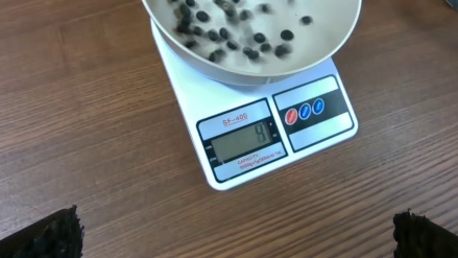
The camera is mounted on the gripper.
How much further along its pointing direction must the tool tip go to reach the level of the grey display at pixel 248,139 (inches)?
7.2 inches
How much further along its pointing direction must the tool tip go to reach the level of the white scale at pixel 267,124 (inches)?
7.6 inches
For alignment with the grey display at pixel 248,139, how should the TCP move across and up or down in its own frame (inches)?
Right by 0.1 inches, down by 3.1 inches
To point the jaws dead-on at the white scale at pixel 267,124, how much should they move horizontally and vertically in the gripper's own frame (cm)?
Right by 1.9 centimeters, down by 7.1 centimeters
